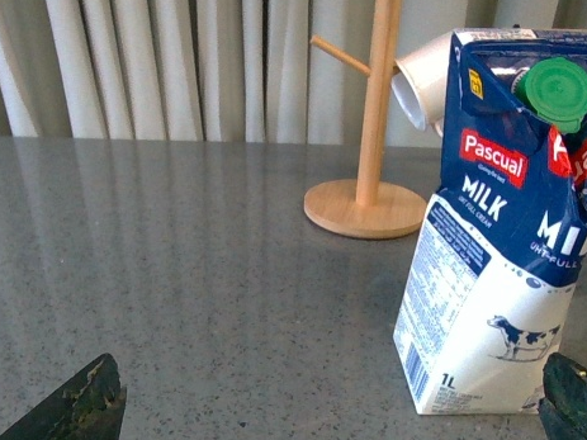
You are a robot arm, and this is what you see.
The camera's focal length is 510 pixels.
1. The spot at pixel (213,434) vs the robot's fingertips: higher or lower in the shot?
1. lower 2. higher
1
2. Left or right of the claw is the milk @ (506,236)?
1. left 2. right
2
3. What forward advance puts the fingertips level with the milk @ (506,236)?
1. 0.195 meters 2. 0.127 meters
2
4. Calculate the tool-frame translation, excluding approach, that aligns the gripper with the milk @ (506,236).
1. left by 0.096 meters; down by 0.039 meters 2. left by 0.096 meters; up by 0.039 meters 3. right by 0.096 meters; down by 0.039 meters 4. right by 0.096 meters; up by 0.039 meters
3
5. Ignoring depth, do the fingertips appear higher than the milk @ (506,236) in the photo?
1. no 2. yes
1
